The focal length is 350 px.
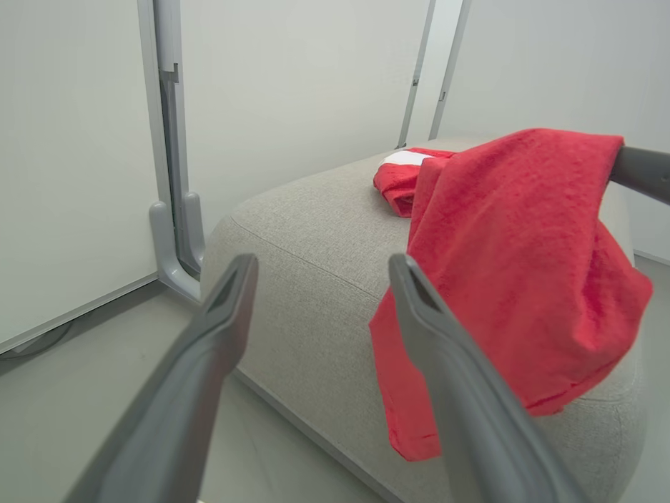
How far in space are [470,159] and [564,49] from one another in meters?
1.190

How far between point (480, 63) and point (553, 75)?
24.8 cm

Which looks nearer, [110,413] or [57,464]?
[57,464]

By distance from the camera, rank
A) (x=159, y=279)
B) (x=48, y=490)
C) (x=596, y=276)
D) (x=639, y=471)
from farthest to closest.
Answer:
(x=159, y=279) → (x=639, y=471) → (x=48, y=490) → (x=596, y=276)

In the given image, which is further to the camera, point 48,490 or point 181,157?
point 181,157

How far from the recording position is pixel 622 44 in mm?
955

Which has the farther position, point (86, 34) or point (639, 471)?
point (639, 471)

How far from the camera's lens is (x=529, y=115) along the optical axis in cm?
118.0

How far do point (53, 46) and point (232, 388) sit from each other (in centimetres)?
60.5

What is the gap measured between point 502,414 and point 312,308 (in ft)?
1.151

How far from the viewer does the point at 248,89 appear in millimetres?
778

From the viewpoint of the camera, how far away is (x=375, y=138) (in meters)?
1.335

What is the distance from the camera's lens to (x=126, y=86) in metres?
0.574

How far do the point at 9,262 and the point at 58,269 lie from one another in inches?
2.88

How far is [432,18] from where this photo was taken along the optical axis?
4.100 ft

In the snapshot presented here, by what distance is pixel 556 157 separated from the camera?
0.590 feet

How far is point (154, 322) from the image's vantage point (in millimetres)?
754

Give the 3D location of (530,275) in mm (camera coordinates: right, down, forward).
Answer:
(97, 12, 173)

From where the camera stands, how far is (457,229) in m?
0.225

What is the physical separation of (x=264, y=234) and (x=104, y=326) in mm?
503

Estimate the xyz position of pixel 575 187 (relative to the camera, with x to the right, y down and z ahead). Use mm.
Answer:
(118, -32, 169)

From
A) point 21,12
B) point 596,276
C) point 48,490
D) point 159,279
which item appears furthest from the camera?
point 159,279

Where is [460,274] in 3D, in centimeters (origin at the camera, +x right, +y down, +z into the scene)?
(7.9, 1.4, 21.8)
